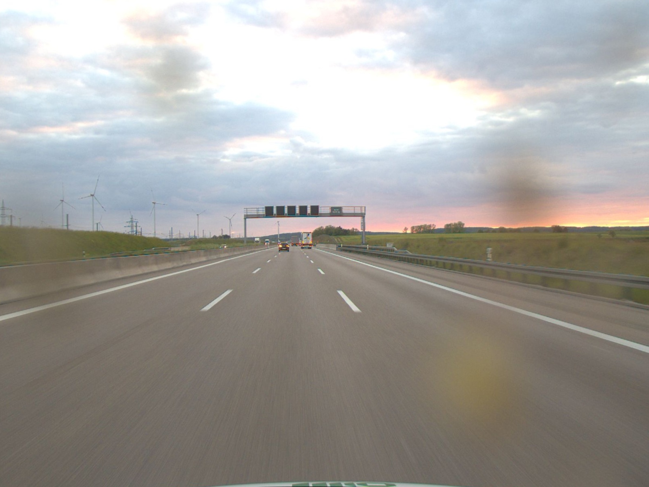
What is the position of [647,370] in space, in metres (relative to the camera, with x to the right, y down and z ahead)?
(4.00, 1.50, 8.21)

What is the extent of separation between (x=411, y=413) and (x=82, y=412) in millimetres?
2925

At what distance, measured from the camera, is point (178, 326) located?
11720 mm

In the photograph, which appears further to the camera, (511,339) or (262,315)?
(262,315)

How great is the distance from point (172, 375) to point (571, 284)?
719 inches

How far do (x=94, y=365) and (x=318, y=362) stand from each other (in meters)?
2.76

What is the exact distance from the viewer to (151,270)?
30.8m

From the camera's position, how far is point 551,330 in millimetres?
11825

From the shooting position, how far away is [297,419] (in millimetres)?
5698

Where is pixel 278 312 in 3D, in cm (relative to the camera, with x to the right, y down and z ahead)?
(-100, 143, 1419)

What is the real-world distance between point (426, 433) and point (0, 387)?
4360mm

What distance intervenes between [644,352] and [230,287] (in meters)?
14.2

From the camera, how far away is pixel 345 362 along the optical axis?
27.9 ft

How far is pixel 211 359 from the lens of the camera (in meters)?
8.51

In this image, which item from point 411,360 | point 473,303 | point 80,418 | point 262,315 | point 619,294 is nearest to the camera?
point 80,418

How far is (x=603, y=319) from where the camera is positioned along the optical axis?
1370 cm

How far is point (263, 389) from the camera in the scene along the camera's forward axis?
6.83 metres

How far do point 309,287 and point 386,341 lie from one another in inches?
468

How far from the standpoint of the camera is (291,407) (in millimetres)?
6052

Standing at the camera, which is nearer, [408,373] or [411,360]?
[408,373]

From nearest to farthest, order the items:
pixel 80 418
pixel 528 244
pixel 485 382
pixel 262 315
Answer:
pixel 80 418 < pixel 485 382 < pixel 262 315 < pixel 528 244

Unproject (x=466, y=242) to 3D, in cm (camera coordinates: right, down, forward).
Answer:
(1020, -9, 4726)
